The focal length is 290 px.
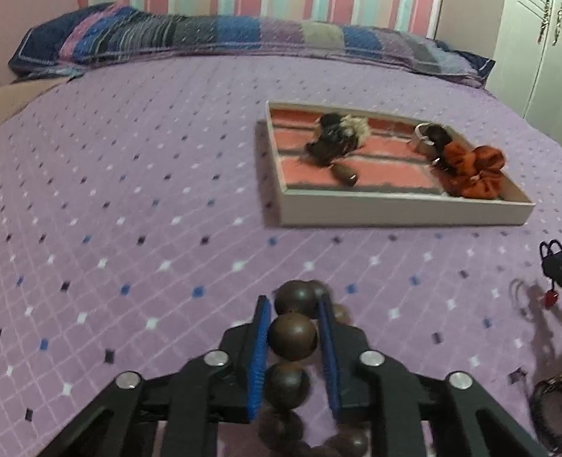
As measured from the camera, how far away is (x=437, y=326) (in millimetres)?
180

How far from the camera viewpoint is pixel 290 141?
0.375 meters

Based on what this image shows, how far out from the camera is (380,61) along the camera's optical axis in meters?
0.996

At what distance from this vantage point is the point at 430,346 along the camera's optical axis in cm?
16.8

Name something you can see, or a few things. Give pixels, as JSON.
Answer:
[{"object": "bead bracelet", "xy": [291, 334]}]

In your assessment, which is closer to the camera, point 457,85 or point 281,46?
point 281,46

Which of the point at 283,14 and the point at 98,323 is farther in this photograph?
the point at 283,14

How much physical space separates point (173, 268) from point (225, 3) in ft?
5.524

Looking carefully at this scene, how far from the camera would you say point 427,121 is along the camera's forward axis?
0.442 m

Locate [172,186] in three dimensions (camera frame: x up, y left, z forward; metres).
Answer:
(0.042, 0.110, 0.284)

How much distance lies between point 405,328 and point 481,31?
5.523ft

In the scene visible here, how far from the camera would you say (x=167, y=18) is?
1017 millimetres

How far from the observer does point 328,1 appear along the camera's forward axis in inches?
51.46

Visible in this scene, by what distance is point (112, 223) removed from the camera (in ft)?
0.764

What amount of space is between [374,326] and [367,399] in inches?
5.11

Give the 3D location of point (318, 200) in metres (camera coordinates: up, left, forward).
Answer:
(0.023, -0.030, 0.235)

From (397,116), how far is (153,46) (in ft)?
3.041

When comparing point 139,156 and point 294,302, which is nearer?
point 294,302
